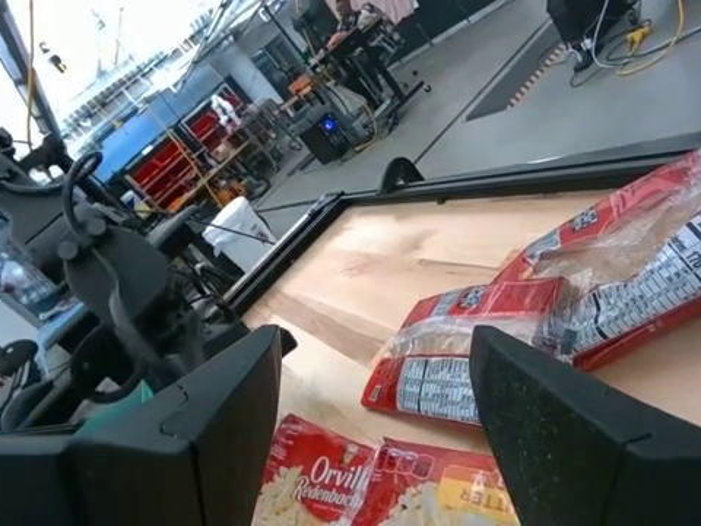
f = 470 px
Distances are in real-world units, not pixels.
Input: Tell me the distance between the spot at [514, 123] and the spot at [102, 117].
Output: About 3.80m apart.
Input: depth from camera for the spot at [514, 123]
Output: Roughly 2.95m from the viewpoint.
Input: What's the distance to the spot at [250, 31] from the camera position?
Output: The depth is 4.82m.
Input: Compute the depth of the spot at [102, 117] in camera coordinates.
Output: I'd say 4.53m.
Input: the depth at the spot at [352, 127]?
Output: I'd say 4.59m.
